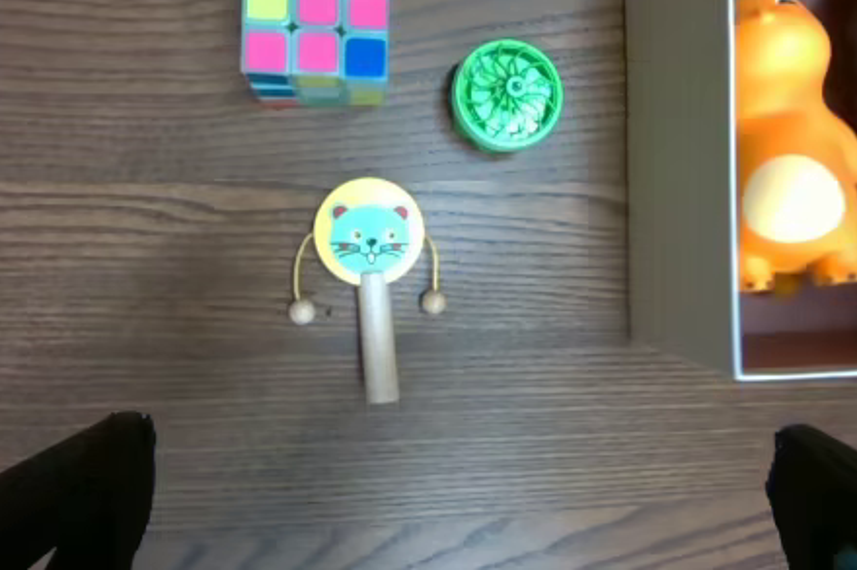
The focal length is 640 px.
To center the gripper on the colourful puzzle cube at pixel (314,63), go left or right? left
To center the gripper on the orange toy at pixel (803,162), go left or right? right
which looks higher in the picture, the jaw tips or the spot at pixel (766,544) the jaw tips
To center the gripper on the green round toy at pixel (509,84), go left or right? right
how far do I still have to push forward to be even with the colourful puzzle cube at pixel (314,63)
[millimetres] 177 mm
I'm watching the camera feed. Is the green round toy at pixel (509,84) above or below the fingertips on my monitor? above
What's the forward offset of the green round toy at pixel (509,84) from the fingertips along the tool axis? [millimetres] 222 mm
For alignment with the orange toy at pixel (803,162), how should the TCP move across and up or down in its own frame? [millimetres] right: 144 mm / down: 23 mm
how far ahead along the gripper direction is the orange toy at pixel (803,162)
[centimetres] 18.1 cm
